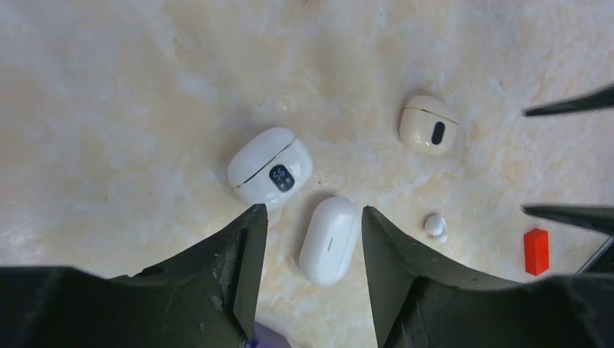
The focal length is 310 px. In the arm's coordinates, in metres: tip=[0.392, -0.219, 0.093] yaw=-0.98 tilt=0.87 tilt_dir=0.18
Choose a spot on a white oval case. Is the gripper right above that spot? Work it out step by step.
White oval case: at (329, 239)
Going straight down, the gripper lands at: (273, 196)
Error right in the image ~ 0.042 m
Error up in the image ~ -0.034 m
Image right, in the arm's axes = (cos(yaw), sin(yaw)) = (cos(-0.98), sin(-0.98)) = (0.557, -0.830)
Image up, in the arm's axes = (-sin(yaw), cos(yaw)) = (0.830, 0.557)
Move = error right * image right + error up * image up = 0.042 * (0.557, -0.830) + (-0.034) * (0.830, 0.557) = (-0.005, -0.054) m
Goal = tip + move = (0.392, -0.219) + (-0.005, -0.054) = (0.387, -0.273) m
Distance to move = sqrt((-0.005)**2 + (-0.054)**2) = 0.054 m
Lined up (within 0.02 m)? 0.054 >= 0.02, so no
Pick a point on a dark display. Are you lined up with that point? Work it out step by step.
Dark display: at (282, 177)
Going straight down, the gripper lands at: (273, 196)
Error right in the image ~ 0.006 m
Error up in the image ~ 0.012 m
Image right, in the arm's axes = (cos(yaw), sin(yaw)) = (cos(-0.98), sin(-0.98)) = (0.557, -0.830)
Image up, in the arm's axes = (-sin(yaw), cos(yaw)) = (0.830, 0.557)
Move = error right * image right + error up * image up = 0.006 * (0.557, -0.830) + 0.012 * (0.830, 0.557) = (0.013, 0.002) m
Goal = tip + move = (0.392, -0.219) + (0.013, 0.002) = (0.405, -0.217) m
Distance to move = sqrt(0.013**2 + 0.002**2) = 0.013 m
Lined up (within 0.02 m)? 0.013 < 0.02, so yes
